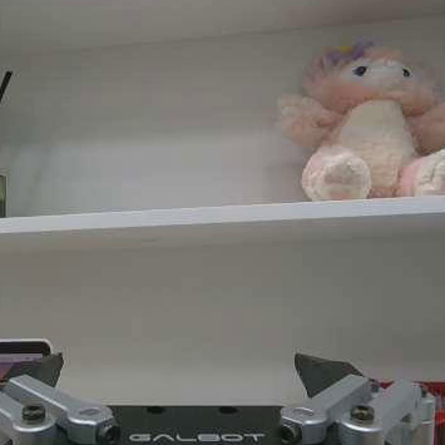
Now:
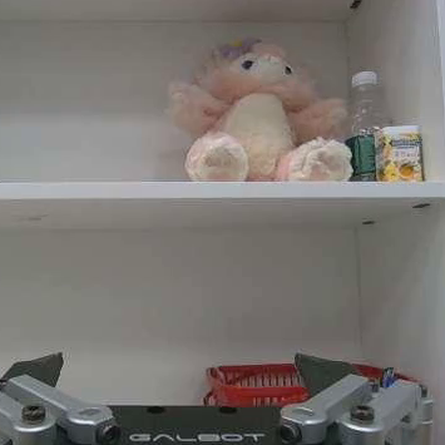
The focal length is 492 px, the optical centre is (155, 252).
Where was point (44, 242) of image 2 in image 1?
[156, 260]
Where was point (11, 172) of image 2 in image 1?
[122, 193]
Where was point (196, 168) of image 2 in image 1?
[315, 185]
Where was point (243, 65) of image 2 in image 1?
[355, 72]
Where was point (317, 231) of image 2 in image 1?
[442, 240]
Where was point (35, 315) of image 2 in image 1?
[150, 331]
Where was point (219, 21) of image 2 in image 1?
[325, 27]
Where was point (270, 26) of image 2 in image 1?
[380, 26]
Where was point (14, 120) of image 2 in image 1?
[123, 143]
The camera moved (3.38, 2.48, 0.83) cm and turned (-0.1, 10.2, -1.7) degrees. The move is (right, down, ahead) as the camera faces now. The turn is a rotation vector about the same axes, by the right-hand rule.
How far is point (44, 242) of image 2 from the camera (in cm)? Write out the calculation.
Match in image 1: (156, 260)
Lens distortion: small
Without the rotation = (156, 260) rotated by (0.1, -10.2, 1.7) degrees = (67, 258)
Shift in x = 67 − 44 = 23 px
Pixels from centre = 67 − 155 = -88 px
Depth = (focal length × move right − pixels from centre × move ahead) ÷ shift = (492 × 3.38 − (-88) × 0.83) ÷ 23 = (1662.96 − (-73.04)) ÷ 23 = 1736 ÷ 23 = 75.5 cm
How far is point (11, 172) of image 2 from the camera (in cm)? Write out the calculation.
Match in image 1: (122, 193)
Lens distortion: small
Without the rotation = (122, 193) rotated by (0.1, -10.2, 1.7) degrees = (34, 188)
Shift in x = 34 − 11 = 23 px
Pixels from centre = 34 − 155 = -121 px
Depth = (focal length × move right − pixels from centre × move ahead) ÷ shift = (492 × 3.38 − (-121) × 0.83) ÷ 23 = (1662.96 − (-100.43)) ÷ 23 = 1763.39 ÷ 23 = 76.7 cm
